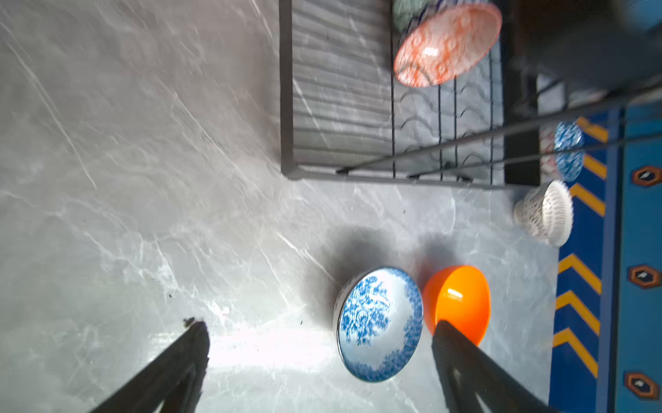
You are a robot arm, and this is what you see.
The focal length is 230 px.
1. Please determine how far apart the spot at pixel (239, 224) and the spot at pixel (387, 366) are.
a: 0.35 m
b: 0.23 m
b
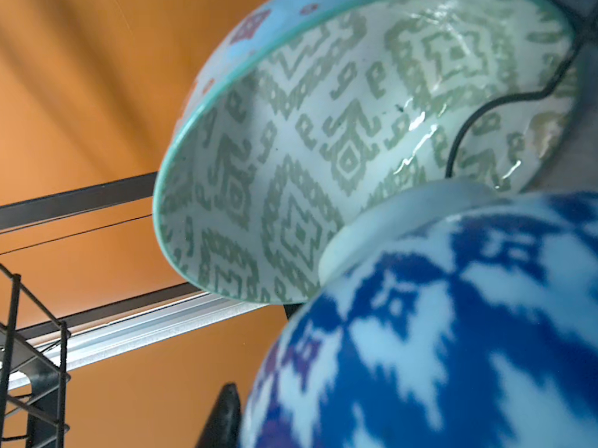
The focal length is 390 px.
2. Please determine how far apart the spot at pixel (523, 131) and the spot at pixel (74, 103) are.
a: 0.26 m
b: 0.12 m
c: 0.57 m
a
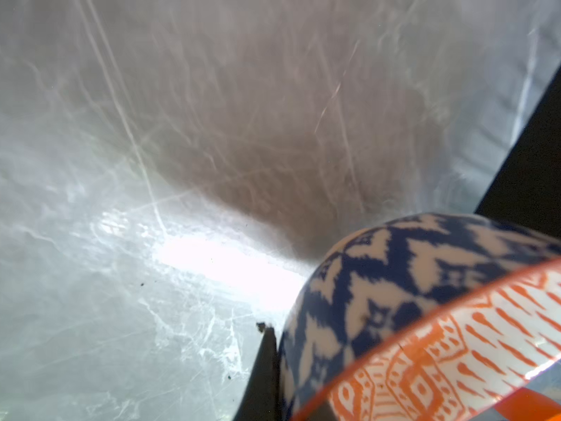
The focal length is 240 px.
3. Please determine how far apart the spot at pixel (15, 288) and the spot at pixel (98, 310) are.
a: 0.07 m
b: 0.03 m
b
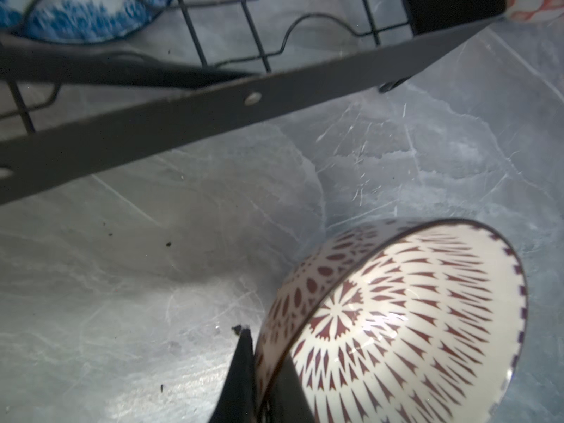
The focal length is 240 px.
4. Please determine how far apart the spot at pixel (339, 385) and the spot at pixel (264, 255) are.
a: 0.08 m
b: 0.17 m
a
